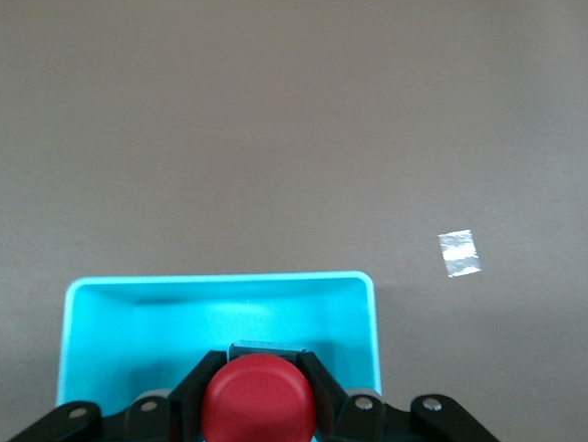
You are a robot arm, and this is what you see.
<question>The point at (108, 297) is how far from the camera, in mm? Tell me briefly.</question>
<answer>From where the picture was taken, the point at (108, 297) is about 206 millimetres away.</answer>
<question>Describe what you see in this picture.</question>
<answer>A bright blue rectangular bin and a small shiny silver piece sit on a plain grey-brown surface, with a black mechanism and a rounded red part in front of the bin.</answer>
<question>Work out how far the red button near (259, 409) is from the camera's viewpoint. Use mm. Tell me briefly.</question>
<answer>The distance from the camera to the red button near (259, 409) is 124 millimetres.</answer>
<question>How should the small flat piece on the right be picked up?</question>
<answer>Pinch it gently by an edge, as it looks thin and could crumple.</answer>
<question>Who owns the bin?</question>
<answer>Can't tell from the photo.</answer>
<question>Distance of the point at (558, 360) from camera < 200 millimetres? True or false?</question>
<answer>False.</answer>
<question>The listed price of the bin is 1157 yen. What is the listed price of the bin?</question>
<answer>1157 yen</answer>
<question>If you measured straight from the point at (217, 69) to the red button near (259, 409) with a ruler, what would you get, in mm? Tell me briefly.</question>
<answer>The distance of the point at (217, 69) from the red button near (259, 409) is about 234 millimetres.</answer>
